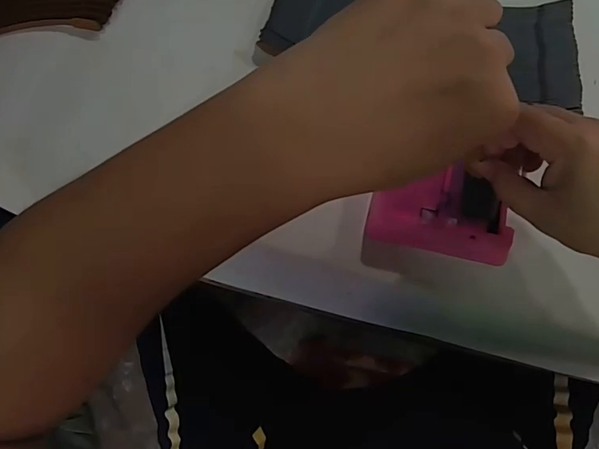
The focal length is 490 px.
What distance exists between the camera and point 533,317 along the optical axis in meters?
0.365

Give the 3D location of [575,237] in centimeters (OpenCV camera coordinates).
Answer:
(17.2, 0.8, 27.3)

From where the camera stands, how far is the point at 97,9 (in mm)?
448

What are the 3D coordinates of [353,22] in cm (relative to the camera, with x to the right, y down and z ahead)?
(2.0, -8.2, 18.6)

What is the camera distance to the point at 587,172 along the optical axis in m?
0.249

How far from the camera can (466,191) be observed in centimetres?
35.1

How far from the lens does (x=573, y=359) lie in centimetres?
37.4

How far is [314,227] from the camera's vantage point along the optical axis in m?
0.387

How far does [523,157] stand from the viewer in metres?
0.317

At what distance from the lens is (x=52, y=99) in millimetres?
446

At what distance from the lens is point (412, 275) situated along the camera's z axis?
1.222ft

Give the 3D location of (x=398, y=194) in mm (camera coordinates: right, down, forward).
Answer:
(73, -22, 358)
